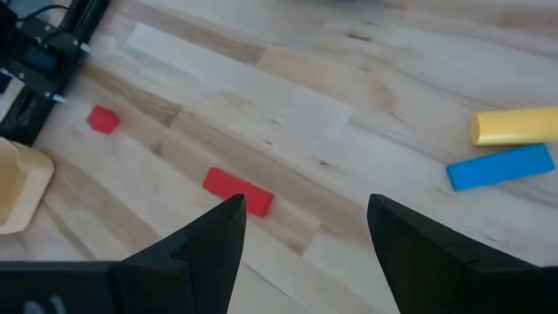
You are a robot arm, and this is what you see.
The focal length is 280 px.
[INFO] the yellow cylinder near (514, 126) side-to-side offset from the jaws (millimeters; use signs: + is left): -189
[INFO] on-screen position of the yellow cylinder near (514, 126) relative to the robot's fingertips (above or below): above
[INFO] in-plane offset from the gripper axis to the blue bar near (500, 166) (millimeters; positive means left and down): -182, 36
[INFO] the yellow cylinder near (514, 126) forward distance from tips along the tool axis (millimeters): 138
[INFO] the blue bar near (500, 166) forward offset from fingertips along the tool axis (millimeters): 133
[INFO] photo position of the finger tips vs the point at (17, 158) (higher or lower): lower
